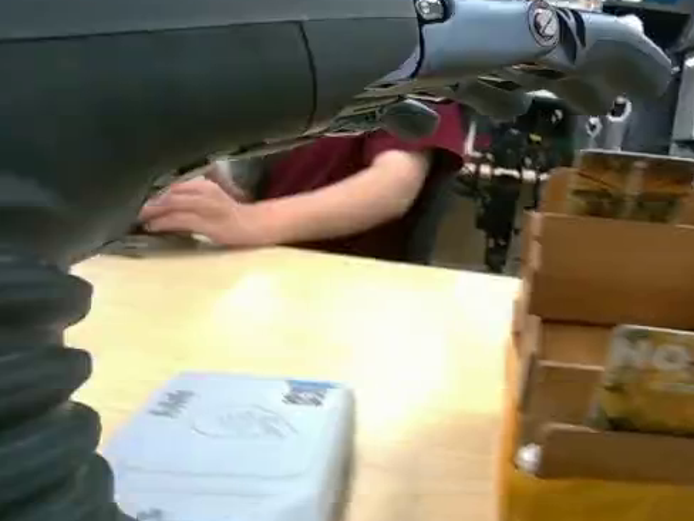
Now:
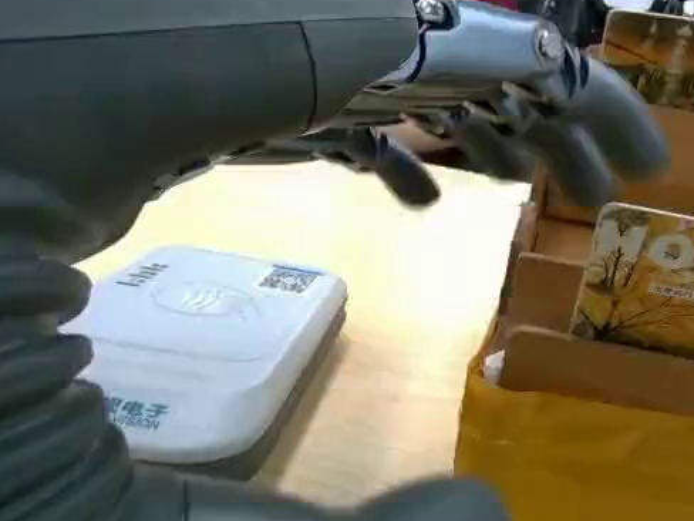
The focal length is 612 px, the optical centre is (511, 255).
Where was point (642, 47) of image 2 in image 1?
[604, 176]
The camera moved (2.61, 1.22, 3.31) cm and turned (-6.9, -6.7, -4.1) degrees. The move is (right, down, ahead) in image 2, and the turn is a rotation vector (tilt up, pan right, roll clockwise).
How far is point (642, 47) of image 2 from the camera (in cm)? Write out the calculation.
Same point in image 1: (604, 176)
Lens distortion: small
With the camera's turn undone = (604, 176) rotated by (6.9, 6.7, 4.1) degrees = (690, 106)
Disparity in y = 106 - 47 = 59 px
Pixels from centre = 106 - 255 = -149 px
Depth = (focal length * move down - pixels from centre * move ahead) / disparity = (612 * 1.22 - (-149) * 3.31) / 59 = (746.64 - (-493.19)) / 59 = 1239.83 / 59 = 21.0 cm
